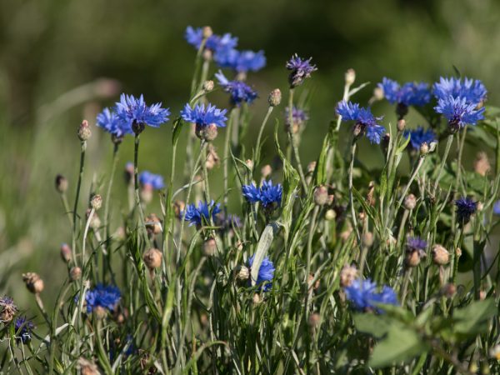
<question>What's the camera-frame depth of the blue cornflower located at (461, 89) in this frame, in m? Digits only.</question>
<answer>0.816</answer>
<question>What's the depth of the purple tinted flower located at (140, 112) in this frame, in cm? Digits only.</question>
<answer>73.1</answer>
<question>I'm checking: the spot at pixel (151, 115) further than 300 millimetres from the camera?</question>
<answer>Yes.</answer>
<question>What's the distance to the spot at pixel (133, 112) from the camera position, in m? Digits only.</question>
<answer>0.732</answer>
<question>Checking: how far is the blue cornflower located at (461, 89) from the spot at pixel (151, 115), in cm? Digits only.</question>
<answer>25.3</answer>
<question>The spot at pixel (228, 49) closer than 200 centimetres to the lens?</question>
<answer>Yes.</answer>
